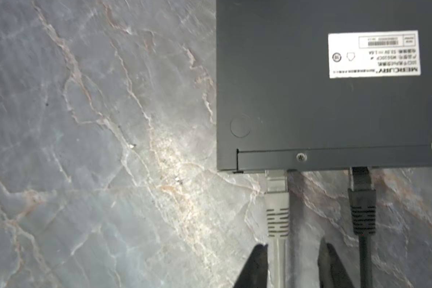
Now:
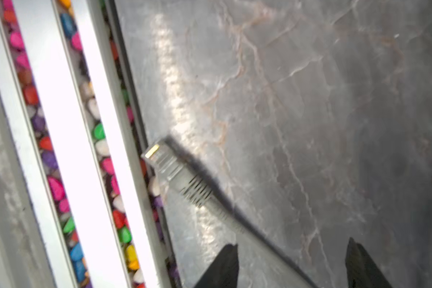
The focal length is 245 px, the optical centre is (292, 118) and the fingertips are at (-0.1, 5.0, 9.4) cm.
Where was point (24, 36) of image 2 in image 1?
out of view
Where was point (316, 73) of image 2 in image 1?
[97, 245]
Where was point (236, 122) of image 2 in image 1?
out of view
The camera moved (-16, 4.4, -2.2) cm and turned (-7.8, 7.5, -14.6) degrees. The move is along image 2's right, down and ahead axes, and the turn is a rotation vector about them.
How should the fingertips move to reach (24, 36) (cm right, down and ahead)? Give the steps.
Match in image 1: out of view, so can't triangulate
Estimated depth: about 13.8 cm
Right of the camera: about -15.1 cm
Down from the camera: about -4.3 cm
Offset = (right, down, depth) - fingertips = (-15.1, -4.3, 13.8) - (-0.1, 5.0, 9.4) = (-15.0, -9.3, 4.4) cm
Between the fingers? no
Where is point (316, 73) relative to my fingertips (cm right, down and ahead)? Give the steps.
Match in image 1: (97, 245)
Lens distortion: small
Corrected for the turn = (97, 245) rotated by (7.8, -7.5, 14.6) degrees = (25, 159)
Disparity in x = 25 - 316 = -291 px
Pixels from centre = 25 - 292 = -267 px
Depth = (focal length * move right - pixels from centre * move ahead) / disparity = (245 * (-16) - (-267) * (-2.2)) / (-291) = (-3920 - 587.4) / (-291) = -4507.4 / (-291) = 15.5 cm
Right of the camera: about 1.5 cm
Down from the camera: about -2.6 cm
Offset = (right, down, depth) - fingertips = (1.5, -2.6, 15.5) - (-0.1, 5.0, 9.4) = (1.6, -7.6, 6.1) cm
Between the fingers? no
